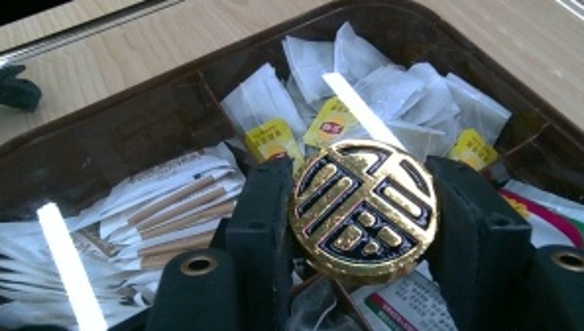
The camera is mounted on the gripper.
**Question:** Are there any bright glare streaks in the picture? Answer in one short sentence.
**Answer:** Yes, bright white streaks of reflected light show on the left and near the middle.

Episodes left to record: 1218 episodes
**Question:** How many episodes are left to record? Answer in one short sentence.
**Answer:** There are 1218 episodes left to record.

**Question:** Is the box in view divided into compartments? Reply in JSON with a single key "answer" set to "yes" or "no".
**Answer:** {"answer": "yes"}

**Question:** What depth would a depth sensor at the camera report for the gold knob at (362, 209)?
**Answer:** about 0.090m

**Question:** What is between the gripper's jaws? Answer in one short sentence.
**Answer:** A round gold piece with a dark raised pattern is between the jaws.

